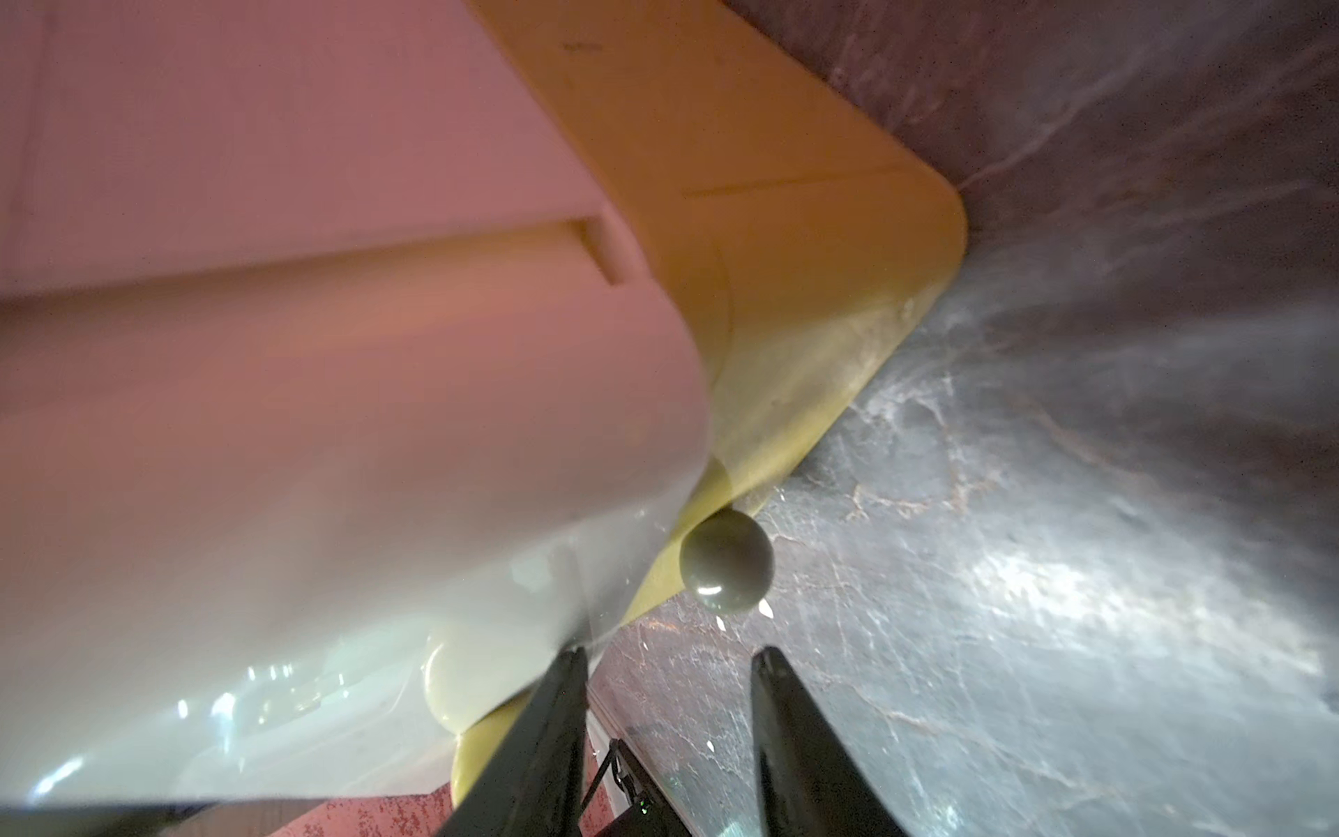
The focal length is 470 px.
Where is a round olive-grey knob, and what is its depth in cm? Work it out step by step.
Position in the image: (727, 545)
Edges: (694, 596), (761, 529)
Size in the image = √((761 - 694)² + (596 - 529)²) = 95 px
Real size ≈ 2.7 cm
Distance from the camera = focal length · real size / size in the image = 470 · 2.7 / 95 = 13.4 cm
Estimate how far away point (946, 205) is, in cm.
8.9
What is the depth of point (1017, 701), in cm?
11.4
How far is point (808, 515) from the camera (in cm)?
16.0
